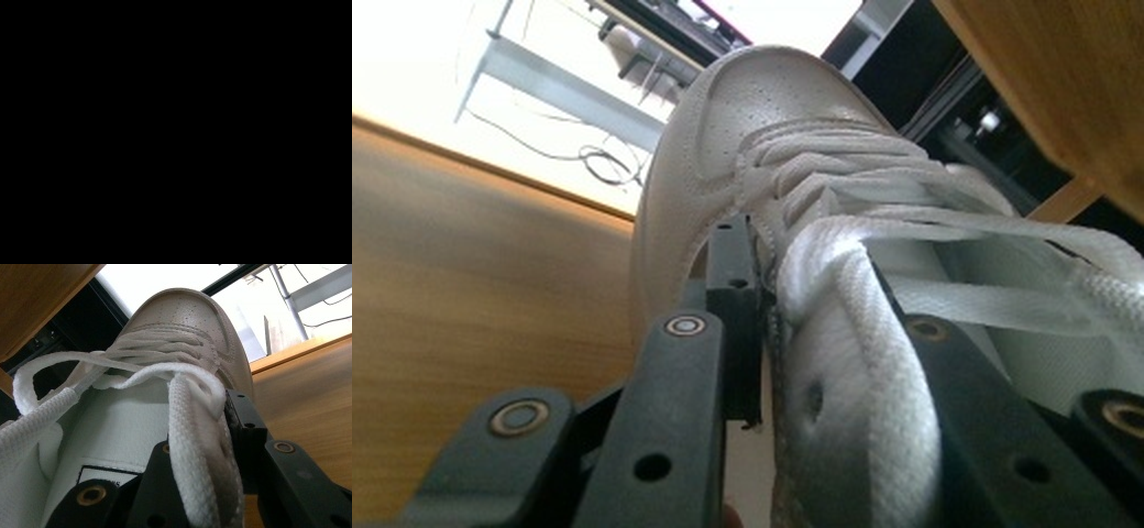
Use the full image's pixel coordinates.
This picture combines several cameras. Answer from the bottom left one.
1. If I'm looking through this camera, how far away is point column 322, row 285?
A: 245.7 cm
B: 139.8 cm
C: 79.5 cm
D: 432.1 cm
B
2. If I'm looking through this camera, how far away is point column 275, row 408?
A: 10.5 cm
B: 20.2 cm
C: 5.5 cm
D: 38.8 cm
B
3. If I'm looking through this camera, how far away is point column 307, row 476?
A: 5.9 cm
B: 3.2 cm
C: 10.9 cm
A
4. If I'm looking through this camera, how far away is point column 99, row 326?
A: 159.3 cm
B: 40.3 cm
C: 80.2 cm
A
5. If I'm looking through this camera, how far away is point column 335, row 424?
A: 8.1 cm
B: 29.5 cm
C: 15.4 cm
C
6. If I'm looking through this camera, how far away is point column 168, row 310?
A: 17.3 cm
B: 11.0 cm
A
